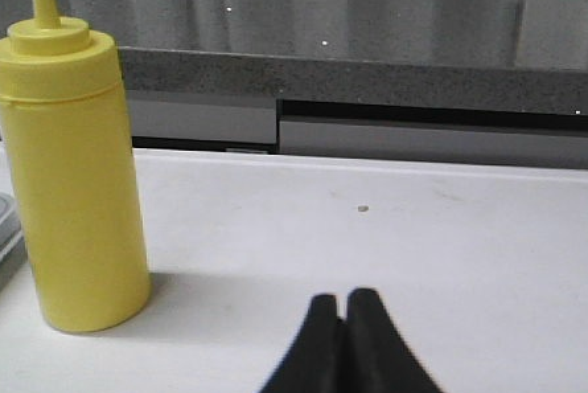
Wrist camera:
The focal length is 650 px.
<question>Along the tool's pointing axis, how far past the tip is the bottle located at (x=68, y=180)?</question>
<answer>Roughly 204 millimetres ahead of the tips.</answer>
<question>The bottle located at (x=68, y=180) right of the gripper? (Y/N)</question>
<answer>N</answer>
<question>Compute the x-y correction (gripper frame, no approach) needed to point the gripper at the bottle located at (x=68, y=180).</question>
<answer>Go 142 millimetres to the left and 52 millimetres down.</answer>
